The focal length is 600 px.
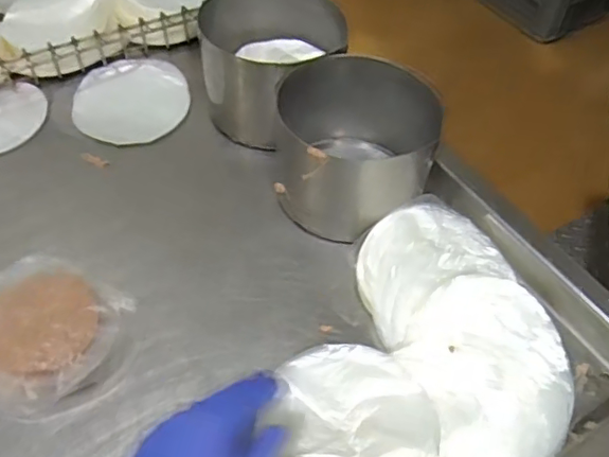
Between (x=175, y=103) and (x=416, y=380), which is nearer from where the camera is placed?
(x=416, y=380)

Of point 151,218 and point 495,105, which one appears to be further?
point 495,105

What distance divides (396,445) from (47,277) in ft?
1.04

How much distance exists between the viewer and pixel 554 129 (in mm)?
2123

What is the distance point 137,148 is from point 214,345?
9.99 inches

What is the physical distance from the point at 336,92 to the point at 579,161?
178.1cm

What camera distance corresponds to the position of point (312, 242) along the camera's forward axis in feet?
1.85

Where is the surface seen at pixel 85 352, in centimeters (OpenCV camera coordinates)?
(-17.0, 9.7, 46.8)

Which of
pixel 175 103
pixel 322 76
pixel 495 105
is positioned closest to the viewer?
pixel 322 76

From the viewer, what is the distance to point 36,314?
47.7cm

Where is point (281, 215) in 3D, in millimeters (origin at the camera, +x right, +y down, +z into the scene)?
(-22, -12, 585)

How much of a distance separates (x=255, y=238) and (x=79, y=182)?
7.43 inches

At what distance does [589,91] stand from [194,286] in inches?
75.35

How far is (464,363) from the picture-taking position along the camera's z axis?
45.8cm

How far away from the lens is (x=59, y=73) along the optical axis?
0.70m

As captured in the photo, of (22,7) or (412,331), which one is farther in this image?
(22,7)

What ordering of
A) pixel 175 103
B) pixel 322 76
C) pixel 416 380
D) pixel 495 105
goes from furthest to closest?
1. pixel 495 105
2. pixel 175 103
3. pixel 322 76
4. pixel 416 380

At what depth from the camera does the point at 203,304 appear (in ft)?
1.70

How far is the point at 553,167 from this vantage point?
213.6 cm

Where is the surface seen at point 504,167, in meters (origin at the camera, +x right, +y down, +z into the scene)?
(0.767, -0.232, 2.255)

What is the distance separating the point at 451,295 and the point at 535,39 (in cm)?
187.4

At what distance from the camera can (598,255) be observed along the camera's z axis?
1.15 m

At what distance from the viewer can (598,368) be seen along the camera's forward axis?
475 mm
